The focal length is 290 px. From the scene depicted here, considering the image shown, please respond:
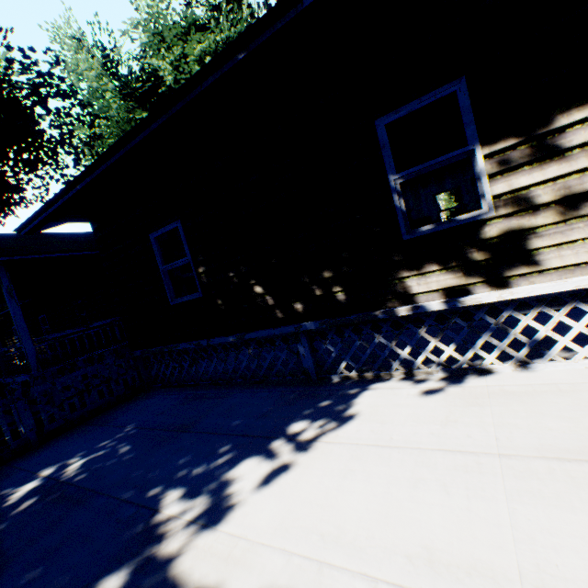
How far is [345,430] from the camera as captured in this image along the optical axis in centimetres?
343

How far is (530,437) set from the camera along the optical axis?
8.42 ft

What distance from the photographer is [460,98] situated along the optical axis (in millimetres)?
3361

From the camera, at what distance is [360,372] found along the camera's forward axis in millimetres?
4781

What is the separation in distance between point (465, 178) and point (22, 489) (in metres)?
15.0

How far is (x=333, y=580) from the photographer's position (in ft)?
6.10

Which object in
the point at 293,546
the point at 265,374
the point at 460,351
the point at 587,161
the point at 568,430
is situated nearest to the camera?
the point at 293,546

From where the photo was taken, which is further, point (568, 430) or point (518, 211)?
point (518, 211)

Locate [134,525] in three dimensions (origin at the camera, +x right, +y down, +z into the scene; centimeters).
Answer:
(-154, 223, 284)

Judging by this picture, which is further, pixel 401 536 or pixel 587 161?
pixel 587 161

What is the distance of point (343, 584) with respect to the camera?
1.82 m

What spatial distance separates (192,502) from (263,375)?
2.89 m

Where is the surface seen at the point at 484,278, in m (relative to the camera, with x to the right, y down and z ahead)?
(2.33, -0.19, 3.60)

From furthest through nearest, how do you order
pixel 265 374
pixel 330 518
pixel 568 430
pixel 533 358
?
pixel 265 374 → pixel 533 358 → pixel 568 430 → pixel 330 518

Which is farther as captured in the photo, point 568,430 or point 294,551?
point 568,430

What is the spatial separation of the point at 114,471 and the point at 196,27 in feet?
119

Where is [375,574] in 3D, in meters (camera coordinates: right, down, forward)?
(0.50, 1.74, 1.82)

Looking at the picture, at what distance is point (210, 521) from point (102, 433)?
13.3 ft

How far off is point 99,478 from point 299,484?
2.91 meters

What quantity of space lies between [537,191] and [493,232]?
1.83ft

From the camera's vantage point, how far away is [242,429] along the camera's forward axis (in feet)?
13.6

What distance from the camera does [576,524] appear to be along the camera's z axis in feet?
5.90

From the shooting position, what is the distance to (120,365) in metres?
7.25
